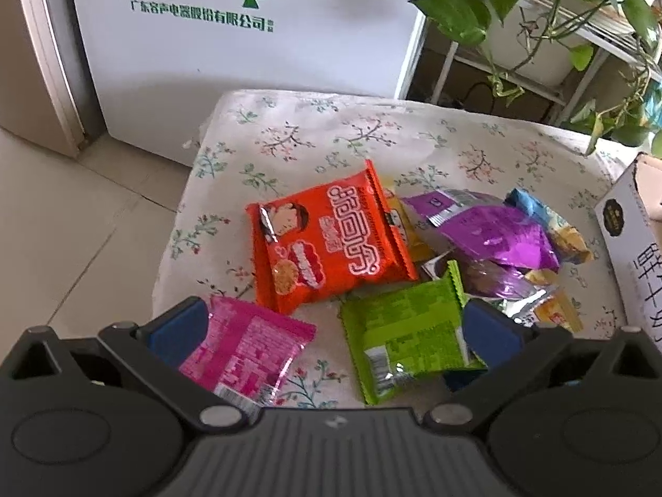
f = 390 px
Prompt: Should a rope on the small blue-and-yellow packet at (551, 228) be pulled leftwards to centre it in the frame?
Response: yes

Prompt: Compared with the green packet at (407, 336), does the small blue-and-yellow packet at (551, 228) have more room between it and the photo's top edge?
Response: no

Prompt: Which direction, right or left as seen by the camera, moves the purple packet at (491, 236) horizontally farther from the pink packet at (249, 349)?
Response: right

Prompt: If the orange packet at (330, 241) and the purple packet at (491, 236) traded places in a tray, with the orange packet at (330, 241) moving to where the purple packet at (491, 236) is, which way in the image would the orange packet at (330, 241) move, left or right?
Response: right

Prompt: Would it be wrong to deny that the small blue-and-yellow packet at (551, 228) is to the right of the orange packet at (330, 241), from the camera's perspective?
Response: yes

